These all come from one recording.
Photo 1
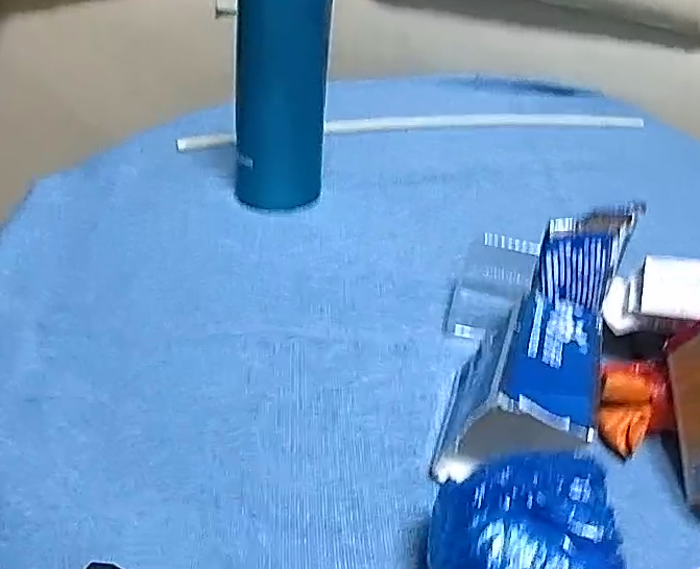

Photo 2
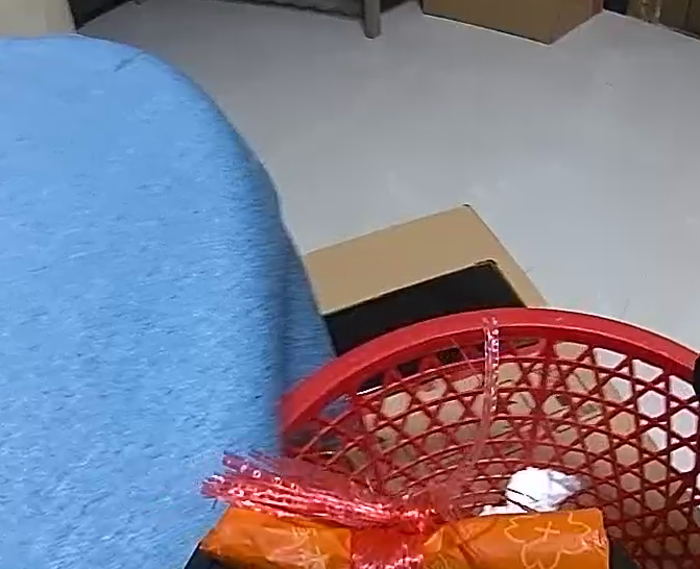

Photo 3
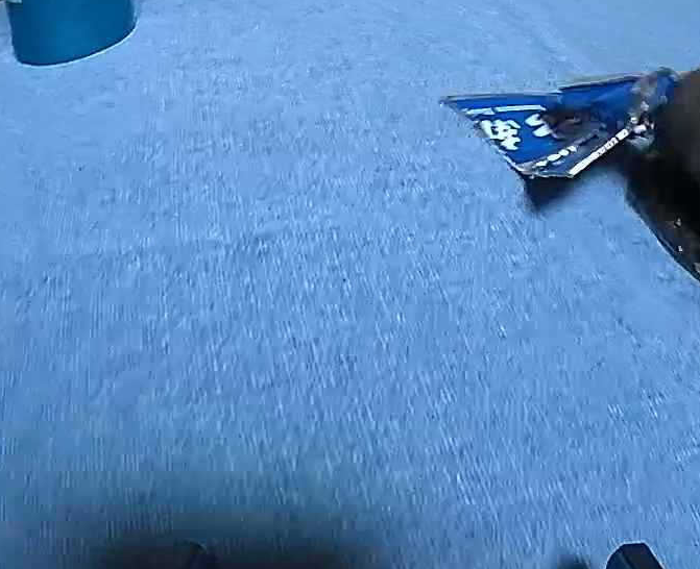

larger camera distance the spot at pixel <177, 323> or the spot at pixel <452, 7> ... the spot at pixel <452, 7>
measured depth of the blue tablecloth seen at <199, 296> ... 0.172 metres
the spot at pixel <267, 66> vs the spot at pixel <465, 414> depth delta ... 0.116 metres
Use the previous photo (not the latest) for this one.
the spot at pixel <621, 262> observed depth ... 1.055 metres
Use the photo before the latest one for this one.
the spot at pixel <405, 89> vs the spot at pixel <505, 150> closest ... the spot at pixel <505, 150>
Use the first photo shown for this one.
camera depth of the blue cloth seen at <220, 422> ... 0.282 metres
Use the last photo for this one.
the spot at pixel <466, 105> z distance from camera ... 0.248 metres
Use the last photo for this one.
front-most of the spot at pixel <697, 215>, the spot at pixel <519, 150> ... the spot at pixel <697, 215>
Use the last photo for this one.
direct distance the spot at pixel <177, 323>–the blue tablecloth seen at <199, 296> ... 0.011 metres
